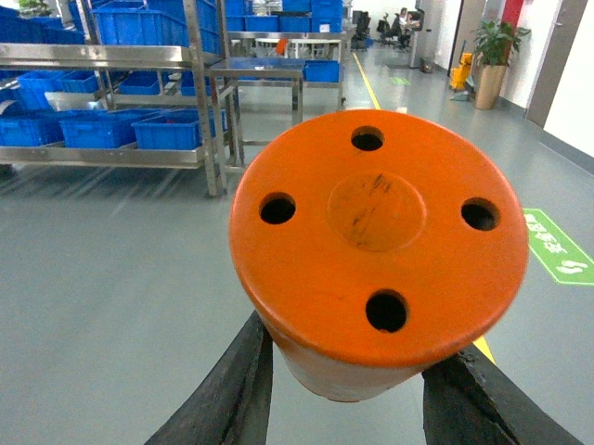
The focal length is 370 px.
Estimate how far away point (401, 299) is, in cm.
6.6
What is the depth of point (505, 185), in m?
0.065
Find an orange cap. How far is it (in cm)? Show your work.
Position in the image: (375, 241)
Edges: (254, 303), (501, 173)
Size in pixels = √((501 − 254)² + (303 − 173)²) = 279 px
True size ≈ 4.9 cm
Depth = focal length × true size ÷ size in pixels = 370 × 4.9 ÷ 279 = 6.5 cm
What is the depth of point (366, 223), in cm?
6.5
